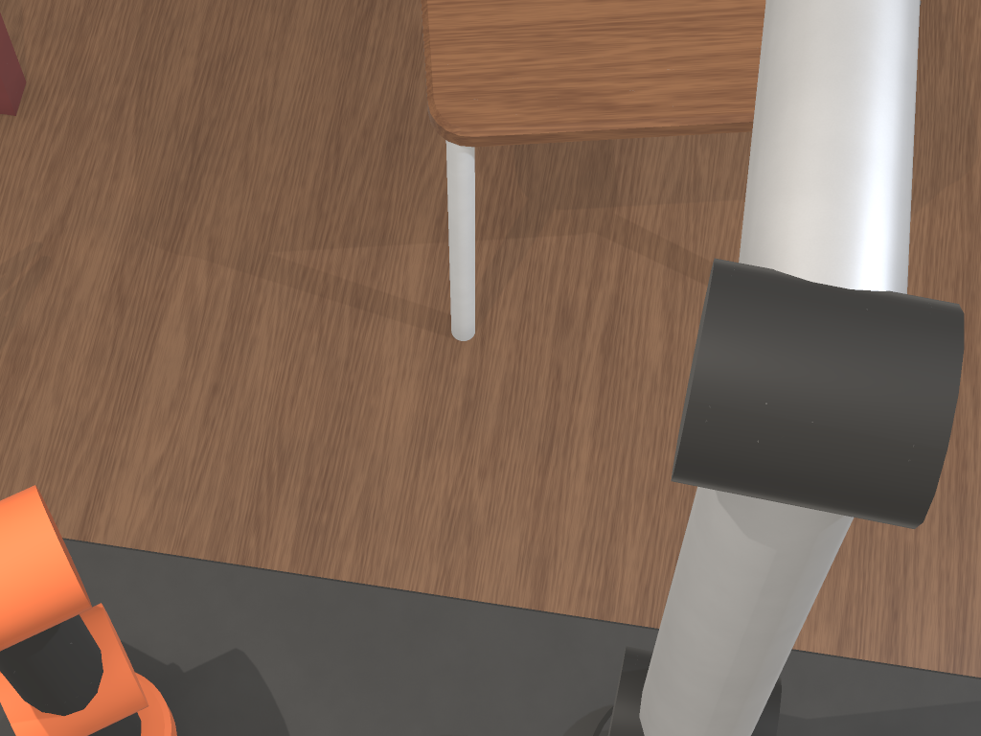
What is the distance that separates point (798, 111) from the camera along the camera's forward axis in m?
0.828

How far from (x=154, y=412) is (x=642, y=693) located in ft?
3.796

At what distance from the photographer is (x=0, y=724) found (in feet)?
4.453

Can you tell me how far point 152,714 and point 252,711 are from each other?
0.240 feet

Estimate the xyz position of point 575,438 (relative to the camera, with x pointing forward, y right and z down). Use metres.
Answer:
(2.225, 0.096, 0.080)

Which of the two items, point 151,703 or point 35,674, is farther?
point 151,703

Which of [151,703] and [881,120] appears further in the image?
[151,703]

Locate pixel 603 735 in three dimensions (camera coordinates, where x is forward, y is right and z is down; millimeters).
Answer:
(1321, 76, 248)

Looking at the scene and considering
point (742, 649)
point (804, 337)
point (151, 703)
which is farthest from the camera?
point (151, 703)

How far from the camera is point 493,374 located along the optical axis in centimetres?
225.9

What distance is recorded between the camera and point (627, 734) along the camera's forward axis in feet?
3.898

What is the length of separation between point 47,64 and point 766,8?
5.561 ft

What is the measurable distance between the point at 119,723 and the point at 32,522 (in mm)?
300

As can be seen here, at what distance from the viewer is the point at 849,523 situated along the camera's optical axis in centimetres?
86.3

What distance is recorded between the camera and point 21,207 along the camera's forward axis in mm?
2349

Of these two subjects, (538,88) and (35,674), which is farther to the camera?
(538,88)

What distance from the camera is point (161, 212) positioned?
2348 mm

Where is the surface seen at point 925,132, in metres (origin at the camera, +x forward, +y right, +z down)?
(2.401, 0.534, -0.289)

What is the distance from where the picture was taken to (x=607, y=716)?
1.328 metres

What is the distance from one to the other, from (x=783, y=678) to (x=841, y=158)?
64.7 cm

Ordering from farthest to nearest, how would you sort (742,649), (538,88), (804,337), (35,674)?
(538,88) > (35,674) > (742,649) > (804,337)

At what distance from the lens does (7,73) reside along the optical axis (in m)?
2.344

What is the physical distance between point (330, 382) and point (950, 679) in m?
1.034
